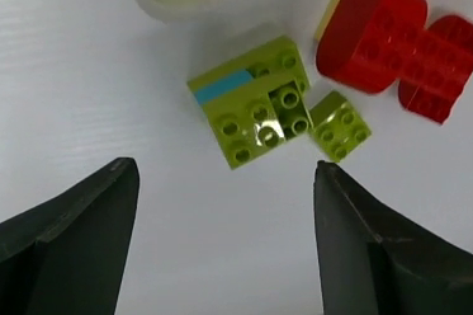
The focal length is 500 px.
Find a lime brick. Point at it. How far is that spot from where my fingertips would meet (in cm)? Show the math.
Where the fingertips would meet: pixel (218, 172), depth: about 14.9 cm
Lime brick: pixel (341, 130), depth: about 30.4 cm
Ahead = object depth - fingertip depth = 30.4 - 14.9 = 15.5 cm
Right of the fingertips: about 6.9 cm
Down from the fingertips: about -0.8 cm
Straight-line distance = sqrt(ahead^2 + right^2 + down^2) = sqrt(15.5^2 + 6.9^2 + (-0.8)^2) = 17.0 cm
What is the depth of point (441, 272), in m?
0.068
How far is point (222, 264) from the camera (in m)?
0.341
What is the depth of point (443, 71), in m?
0.296
